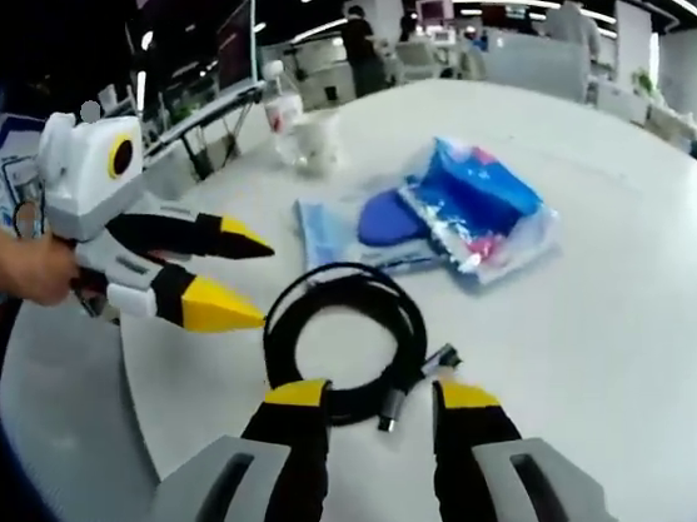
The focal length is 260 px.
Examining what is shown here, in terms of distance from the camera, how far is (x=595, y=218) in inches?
7.22

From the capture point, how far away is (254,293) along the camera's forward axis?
22.7 centimetres

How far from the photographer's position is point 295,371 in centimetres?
16.0

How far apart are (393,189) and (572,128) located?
465mm

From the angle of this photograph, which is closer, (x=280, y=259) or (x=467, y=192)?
(x=467, y=192)

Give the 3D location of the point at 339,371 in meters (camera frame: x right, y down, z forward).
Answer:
(-0.007, 0.069, 0.158)

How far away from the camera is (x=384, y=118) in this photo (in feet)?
1.65

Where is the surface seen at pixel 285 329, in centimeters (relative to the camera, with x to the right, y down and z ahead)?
(-4.5, 4.8, 18.0)

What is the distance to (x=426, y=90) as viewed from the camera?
676 millimetres

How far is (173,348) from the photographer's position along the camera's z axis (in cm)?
20.4

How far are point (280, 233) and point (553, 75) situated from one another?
1.22 m

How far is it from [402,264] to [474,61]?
191.33 inches

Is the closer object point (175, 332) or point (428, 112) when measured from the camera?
point (175, 332)

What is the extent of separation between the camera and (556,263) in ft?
0.55

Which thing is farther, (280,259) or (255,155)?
(255,155)

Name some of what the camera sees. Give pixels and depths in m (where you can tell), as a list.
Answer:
- cable [406, 329]
- cup [315, 142]: 0.315 m
- blue packet [478, 204]: 0.186 m

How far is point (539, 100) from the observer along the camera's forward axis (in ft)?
1.65

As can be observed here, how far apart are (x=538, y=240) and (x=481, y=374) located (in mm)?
103
